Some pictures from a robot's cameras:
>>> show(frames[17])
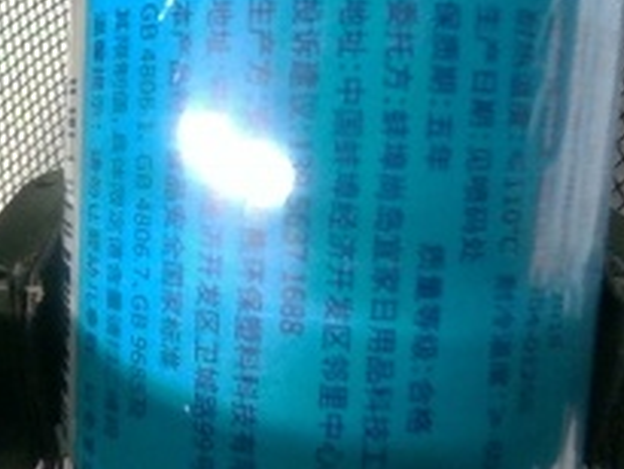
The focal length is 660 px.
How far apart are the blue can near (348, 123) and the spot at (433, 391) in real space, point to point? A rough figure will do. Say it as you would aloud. One inch
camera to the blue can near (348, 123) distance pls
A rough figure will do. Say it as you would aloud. Two inches
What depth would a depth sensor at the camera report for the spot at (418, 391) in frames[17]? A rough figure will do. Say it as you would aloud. Two inches
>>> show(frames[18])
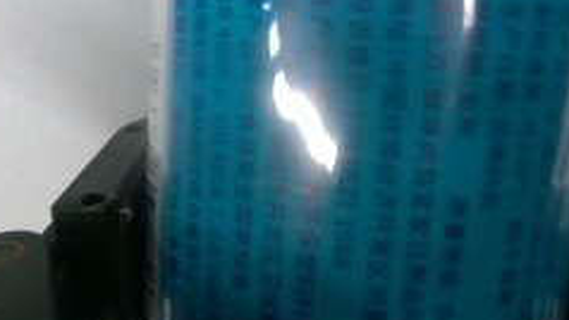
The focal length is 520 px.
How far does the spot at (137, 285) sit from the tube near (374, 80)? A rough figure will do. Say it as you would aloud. Two inches
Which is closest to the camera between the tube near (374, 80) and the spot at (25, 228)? The tube near (374, 80)
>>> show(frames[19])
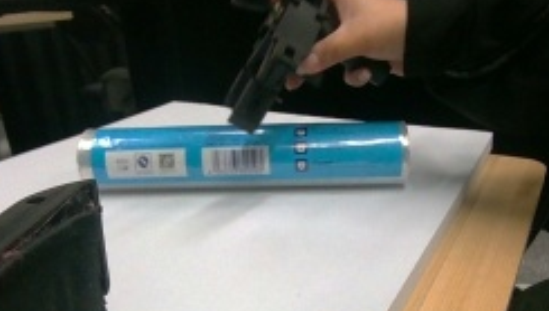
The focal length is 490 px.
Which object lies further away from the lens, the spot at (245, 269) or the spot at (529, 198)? The spot at (529, 198)
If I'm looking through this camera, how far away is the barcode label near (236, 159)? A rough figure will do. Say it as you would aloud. Seventeen inches
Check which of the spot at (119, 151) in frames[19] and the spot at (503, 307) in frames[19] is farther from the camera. The spot at (119, 151) in frames[19]
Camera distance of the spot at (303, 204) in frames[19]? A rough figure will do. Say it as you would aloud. Seventeen inches
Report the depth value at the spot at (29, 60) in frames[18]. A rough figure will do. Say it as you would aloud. Four inches
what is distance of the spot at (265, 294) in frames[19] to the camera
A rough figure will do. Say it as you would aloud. Twelve inches
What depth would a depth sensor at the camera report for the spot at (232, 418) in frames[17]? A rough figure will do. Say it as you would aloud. Two inches
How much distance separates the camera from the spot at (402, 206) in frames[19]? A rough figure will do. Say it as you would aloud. Sixteen inches
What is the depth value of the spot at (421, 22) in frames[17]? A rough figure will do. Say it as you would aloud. Two inches
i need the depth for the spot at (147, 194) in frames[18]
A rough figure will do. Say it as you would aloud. Three inches
